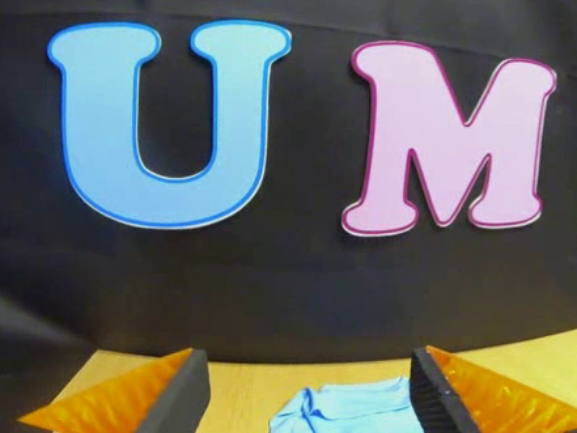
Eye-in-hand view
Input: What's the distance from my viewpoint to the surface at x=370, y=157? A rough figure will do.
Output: About 590 millimeters
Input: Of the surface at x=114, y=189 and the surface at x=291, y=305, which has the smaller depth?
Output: The surface at x=114, y=189
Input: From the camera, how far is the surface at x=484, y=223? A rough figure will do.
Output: About 634 millimeters
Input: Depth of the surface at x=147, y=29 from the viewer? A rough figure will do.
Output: About 510 millimeters
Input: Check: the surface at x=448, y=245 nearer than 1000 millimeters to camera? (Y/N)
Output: Y
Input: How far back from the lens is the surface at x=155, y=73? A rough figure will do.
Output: About 530 millimeters
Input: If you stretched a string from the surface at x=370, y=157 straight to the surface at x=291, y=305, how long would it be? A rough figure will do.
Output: About 302 millimeters
